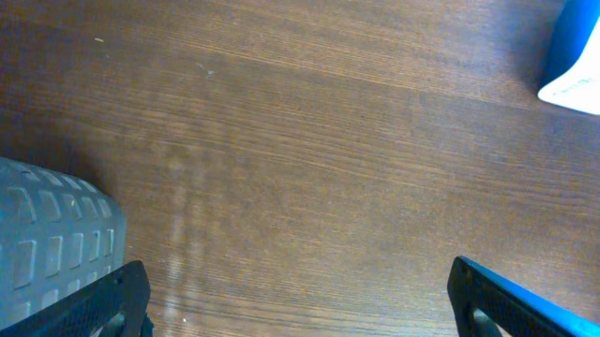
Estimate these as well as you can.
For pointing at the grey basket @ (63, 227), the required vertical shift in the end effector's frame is down.
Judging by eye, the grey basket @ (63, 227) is 206 mm from the camera.
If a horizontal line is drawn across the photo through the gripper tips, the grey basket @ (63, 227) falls above it.
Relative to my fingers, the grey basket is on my left.
